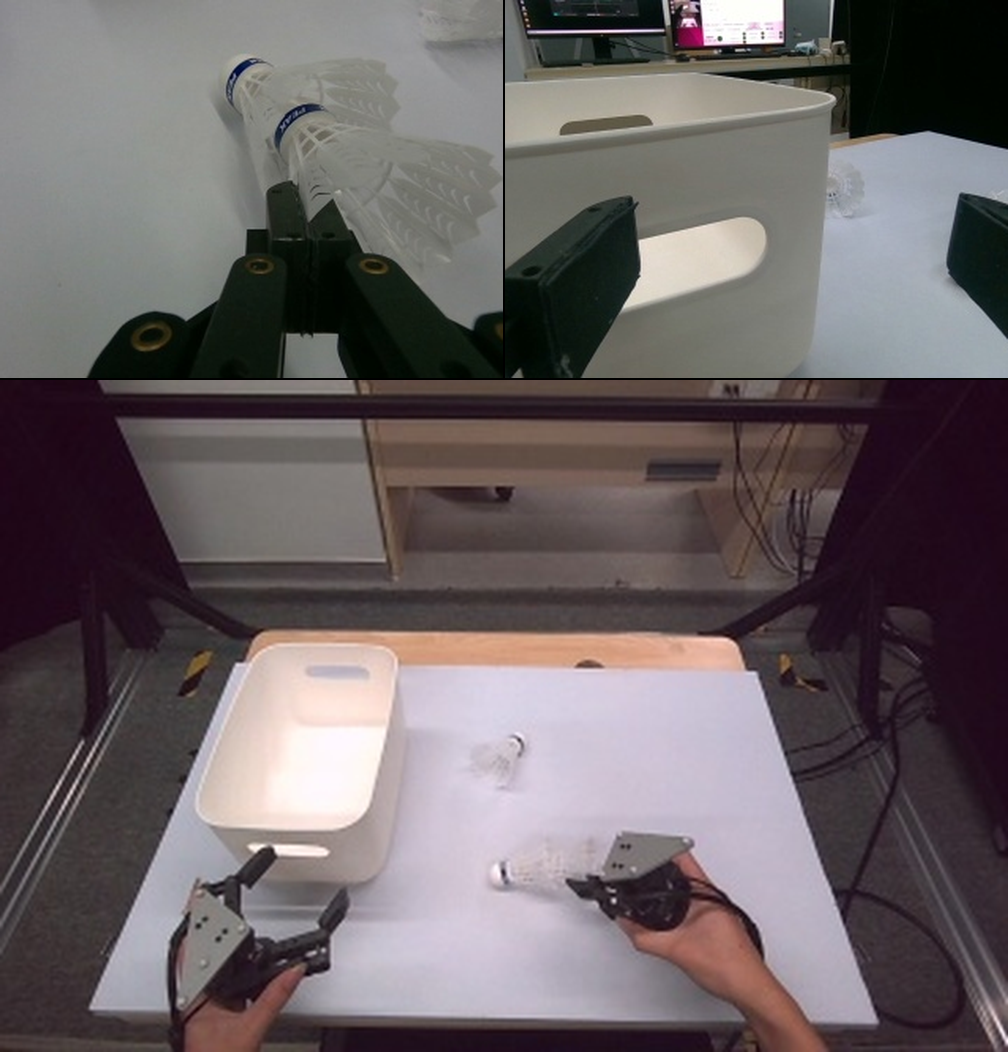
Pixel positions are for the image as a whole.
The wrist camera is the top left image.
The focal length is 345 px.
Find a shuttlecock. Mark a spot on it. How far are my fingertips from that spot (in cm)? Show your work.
Where the fingertips would meet: pixel (292, 209), depth: about 11.2 cm
Shuttlecock: pixel (326, 143), depth: about 10.1 cm
Forward = object depth - fingertip depth = 10.1 - 11.2 = -1.1 cm
Right of the fingertips: about 0.9 cm
Down from the fingertips: about -2.0 cm
Total distance = sqrt(forward^2 + right^2 + down^2) = sqrt((-1.1)^2 + 0.9^2 + (-2.0)^2) = 2.5 cm
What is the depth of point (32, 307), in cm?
11.8
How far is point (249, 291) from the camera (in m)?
0.063
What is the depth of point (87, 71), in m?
0.180
